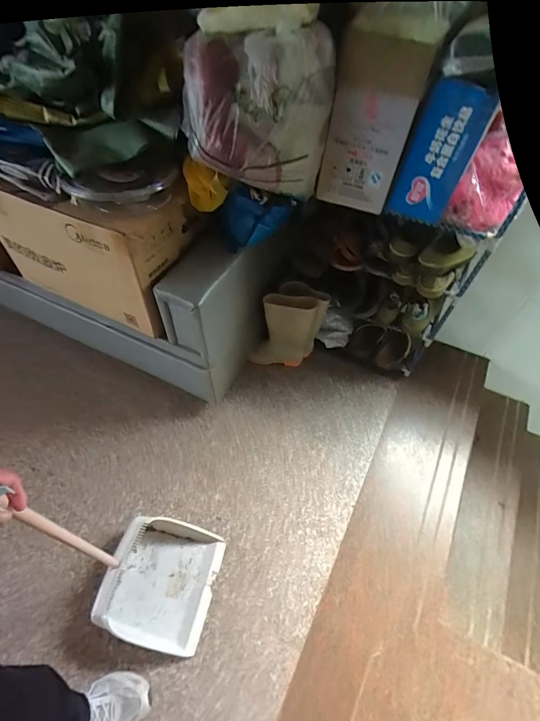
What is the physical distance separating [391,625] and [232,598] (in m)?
0.40

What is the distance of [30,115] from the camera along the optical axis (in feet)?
3.33

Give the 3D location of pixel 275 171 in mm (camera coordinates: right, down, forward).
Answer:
(11, -403, 806)

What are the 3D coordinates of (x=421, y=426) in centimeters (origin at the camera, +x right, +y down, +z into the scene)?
(51.0, 22.0, 126.8)

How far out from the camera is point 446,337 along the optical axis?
56.52 inches

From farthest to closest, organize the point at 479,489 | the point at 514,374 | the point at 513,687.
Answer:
the point at 514,374
the point at 479,489
the point at 513,687

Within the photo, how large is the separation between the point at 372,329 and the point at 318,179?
63.6 centimetres

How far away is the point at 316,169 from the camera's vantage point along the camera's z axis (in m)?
0.86

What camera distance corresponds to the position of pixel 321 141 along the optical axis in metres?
0.82

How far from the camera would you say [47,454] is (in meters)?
1.23

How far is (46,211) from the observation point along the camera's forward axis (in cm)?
88.9

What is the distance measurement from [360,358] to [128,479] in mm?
888

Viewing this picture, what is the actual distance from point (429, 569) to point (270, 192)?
1.04 meters

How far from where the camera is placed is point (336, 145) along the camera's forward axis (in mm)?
847

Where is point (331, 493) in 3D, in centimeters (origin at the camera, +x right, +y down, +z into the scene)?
(18.1, 39.5, 111.9)

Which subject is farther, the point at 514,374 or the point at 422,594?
the point at 514,374

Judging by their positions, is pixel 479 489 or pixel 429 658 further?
pixel 479 489

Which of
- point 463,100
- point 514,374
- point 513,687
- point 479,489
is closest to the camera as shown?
point 463,100

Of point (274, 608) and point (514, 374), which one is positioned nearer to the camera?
point (274, 608)

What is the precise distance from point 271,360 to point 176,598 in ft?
2.49

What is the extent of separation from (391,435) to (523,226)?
0.76m

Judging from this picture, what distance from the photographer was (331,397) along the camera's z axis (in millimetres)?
1328

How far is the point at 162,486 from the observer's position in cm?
113.2
